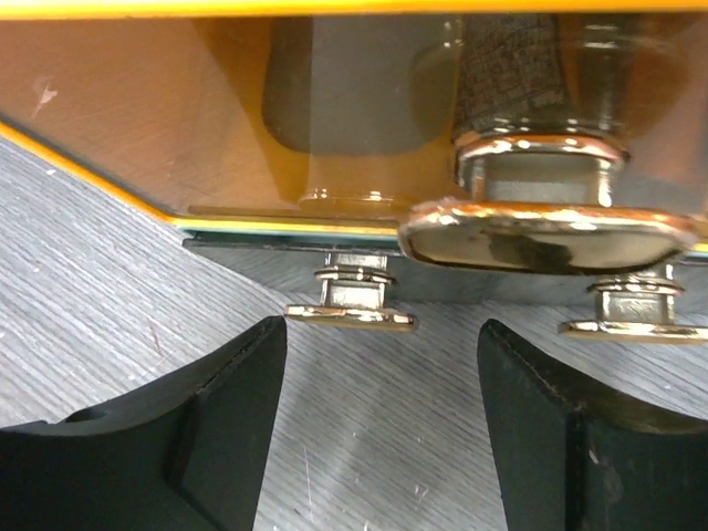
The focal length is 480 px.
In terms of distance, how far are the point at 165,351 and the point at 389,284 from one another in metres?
0.11

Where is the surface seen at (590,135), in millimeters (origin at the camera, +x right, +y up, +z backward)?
(31, 17, -61)

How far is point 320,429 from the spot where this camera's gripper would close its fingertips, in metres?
0.05

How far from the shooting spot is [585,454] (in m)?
0.07

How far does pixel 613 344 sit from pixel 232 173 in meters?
0.14

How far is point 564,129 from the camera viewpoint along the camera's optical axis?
6.1 cm

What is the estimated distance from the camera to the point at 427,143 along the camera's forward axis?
2.76 inches

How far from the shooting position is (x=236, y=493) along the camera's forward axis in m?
0.10

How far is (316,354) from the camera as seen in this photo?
18.4 cm

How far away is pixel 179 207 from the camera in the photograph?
0.370ft

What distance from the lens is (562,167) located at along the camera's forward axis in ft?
0.20

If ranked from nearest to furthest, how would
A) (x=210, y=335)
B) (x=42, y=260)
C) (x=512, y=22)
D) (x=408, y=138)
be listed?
(x=512, y=22) → (x=408, y=138) → (x=210, y=335) → (x=42, y=260)

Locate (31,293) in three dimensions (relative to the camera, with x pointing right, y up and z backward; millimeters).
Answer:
(-137, -12, -213)

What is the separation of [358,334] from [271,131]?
0.12 metres

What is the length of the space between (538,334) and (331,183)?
0.12 m

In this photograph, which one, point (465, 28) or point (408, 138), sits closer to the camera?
point (465, 28)

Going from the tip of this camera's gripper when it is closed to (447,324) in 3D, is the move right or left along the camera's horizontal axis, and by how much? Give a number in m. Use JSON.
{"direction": "right", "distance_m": 0.027}

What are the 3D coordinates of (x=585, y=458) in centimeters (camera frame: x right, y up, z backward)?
(3.4, -2.8, -6.6)

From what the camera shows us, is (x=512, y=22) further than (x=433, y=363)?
No

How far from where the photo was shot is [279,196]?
0.326 ft

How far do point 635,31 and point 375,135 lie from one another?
3.5cm

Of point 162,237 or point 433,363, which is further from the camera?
point 162,237

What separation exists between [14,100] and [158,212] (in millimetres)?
48

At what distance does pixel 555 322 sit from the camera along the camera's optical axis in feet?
0.55

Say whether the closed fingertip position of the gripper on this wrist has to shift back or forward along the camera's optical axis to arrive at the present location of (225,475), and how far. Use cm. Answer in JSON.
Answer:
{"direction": "back", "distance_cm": 5.2}

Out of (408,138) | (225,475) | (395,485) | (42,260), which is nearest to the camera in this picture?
(408,138)

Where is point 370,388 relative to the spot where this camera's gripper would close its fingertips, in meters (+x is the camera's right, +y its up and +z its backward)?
(-0.002, -0.026, -0.028)
